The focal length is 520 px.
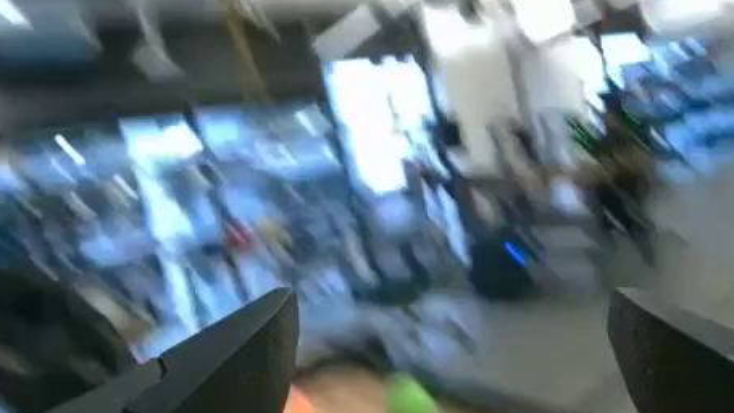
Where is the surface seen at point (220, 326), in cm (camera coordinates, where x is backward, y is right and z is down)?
(-8.7, -2.3, 1.9)

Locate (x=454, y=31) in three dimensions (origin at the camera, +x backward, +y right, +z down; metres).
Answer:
(-3.906, 0.659, -1.306)

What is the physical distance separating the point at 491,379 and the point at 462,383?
7.066 ft

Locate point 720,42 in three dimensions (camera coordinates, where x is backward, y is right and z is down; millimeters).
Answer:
(-3358, 2411, -1122)

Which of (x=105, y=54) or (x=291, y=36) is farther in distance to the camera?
(x=291, y=36)

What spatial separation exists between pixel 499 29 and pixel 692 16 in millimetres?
1312

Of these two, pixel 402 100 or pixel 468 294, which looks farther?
pixel 402 100

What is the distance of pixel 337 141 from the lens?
4.065 meters

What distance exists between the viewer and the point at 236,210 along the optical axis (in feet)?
12.849

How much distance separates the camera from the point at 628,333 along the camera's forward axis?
0.094 metres

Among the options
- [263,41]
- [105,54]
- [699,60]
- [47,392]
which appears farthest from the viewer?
[263,41]

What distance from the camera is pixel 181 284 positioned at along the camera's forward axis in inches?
148.10

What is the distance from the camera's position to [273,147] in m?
4.017

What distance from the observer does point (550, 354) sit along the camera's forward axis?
2718 millimetres

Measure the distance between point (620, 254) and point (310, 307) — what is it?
2.227m

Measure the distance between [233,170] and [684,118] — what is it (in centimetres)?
324.9

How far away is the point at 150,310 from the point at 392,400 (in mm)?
3478

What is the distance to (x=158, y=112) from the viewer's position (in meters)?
3.857

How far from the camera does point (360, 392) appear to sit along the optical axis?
712 mm

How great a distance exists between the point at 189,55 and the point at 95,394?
4.161 metres

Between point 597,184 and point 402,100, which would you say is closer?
point 597,184

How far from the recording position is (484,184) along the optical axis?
12.405 feet

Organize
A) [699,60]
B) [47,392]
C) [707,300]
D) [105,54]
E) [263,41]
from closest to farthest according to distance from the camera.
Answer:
[47,392], [707,300], [699,60], [105,54], [263,41]
